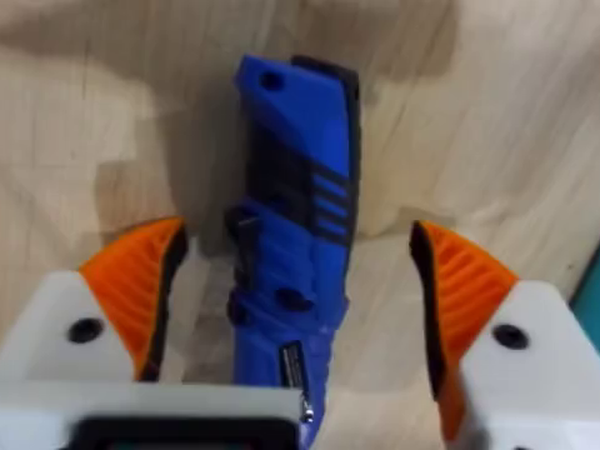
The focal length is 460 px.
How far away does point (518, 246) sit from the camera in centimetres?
24.4

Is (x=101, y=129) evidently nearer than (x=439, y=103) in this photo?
Yes

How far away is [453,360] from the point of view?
143 millimetres

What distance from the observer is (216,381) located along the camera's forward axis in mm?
245

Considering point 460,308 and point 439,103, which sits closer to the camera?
point 460,308

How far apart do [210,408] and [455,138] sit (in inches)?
6.20

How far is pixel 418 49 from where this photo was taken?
0.19 metres

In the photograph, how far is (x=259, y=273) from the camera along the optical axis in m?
0.17

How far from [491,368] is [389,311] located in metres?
0.11

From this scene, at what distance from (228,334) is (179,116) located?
4.43 inches

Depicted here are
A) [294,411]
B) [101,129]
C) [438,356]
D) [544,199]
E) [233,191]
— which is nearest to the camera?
[294,411]

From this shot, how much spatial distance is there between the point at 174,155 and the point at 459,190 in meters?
0.13

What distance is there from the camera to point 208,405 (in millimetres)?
112

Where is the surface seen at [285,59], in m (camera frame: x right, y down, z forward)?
(-0.006, -0.065, 0.178)

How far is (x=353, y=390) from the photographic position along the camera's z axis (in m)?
0.27

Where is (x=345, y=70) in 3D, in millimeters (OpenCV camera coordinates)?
(16, -53, 157)

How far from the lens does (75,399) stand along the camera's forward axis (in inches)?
4.54

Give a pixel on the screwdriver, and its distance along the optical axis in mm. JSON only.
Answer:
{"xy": [291, 225], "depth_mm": 165}
